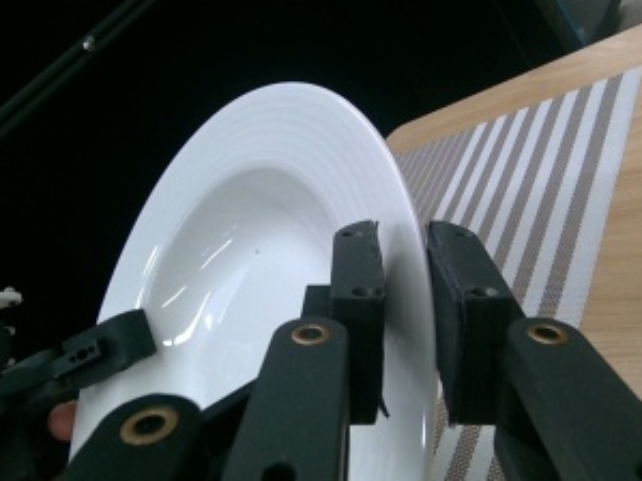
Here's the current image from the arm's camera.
How far into the scene is pixel x=451, y=202, counting from the camera? Give it in metres. Number only.
0.382
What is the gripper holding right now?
The rim of a white plate.
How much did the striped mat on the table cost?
I can't tell its price from the photo.
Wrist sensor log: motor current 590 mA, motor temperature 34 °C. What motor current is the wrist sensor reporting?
The wrist sensor reports a motor current of 590 mA.
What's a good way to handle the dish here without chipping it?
Grip the rim firmly but gently, and set it down slowly on a soft, flat surface.
Check if the plate at x=241, y=256 is closer to camera than the placemat at x=533, y=192.
Yes
What is the distance between the plate at x=241, y=256 and the placemat at x=533, y=192, measured point to point? Give it in metres. Number only.
0.214
Need depth of pixel x=544, y=449 from the camera. Give it in metres. Number only.
0.064
